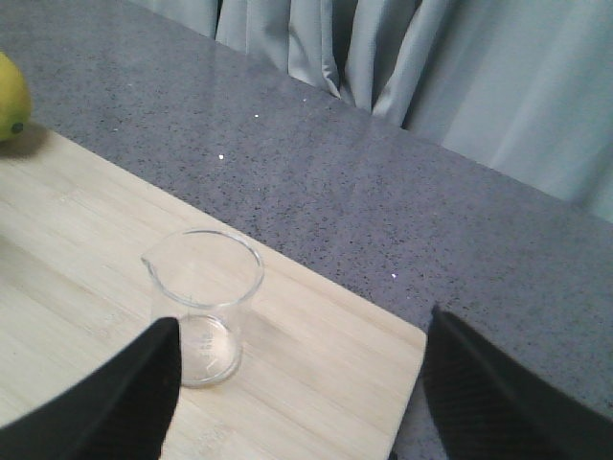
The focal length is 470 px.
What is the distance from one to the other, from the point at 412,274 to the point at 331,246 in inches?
2.57

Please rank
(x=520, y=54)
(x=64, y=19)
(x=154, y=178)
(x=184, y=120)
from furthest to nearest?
(x=64, y=19) → (x=520, y=54) → (x=184, y=120) → (x=154, y=178)

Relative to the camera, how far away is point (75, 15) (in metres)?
0.609

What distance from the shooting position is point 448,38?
0.535m

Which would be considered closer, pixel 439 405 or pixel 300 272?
pixel 439 405

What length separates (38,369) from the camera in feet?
0.706

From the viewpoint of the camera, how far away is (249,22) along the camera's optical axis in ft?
2.013

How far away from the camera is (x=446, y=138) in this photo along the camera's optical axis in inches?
22.97

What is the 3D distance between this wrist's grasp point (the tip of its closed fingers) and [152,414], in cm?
4.2

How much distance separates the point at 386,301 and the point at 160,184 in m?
0.197

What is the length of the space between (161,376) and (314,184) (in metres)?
0.347

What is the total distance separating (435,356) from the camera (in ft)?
0.353

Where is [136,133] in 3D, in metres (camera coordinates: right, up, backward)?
(-0.155, 0.077, -0.423)

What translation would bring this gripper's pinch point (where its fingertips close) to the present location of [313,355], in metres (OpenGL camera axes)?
(0.002, -0.042, -0.140)

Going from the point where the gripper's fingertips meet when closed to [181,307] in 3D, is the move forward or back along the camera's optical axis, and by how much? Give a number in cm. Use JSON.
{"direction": "forward", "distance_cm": 7.8}

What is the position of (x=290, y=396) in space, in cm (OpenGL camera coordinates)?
(-0.9, -8.8, -23.5)

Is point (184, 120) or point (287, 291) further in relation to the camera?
point (184, 120)

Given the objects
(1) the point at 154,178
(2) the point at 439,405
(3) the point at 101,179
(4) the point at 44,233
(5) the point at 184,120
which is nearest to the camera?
(2) the point at 439,405

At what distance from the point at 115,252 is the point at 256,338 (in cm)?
10.2

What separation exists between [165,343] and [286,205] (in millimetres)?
299

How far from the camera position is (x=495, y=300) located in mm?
361

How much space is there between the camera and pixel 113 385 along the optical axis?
3.22 inches

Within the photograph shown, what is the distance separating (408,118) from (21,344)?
492 mm

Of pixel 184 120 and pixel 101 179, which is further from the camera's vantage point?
pixel 184 120

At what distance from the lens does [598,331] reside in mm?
362

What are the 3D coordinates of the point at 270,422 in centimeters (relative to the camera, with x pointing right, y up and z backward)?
(-1.8, -9.5, -22.2)

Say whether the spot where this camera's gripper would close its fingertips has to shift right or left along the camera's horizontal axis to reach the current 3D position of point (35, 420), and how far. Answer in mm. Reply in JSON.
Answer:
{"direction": "left", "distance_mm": 43}
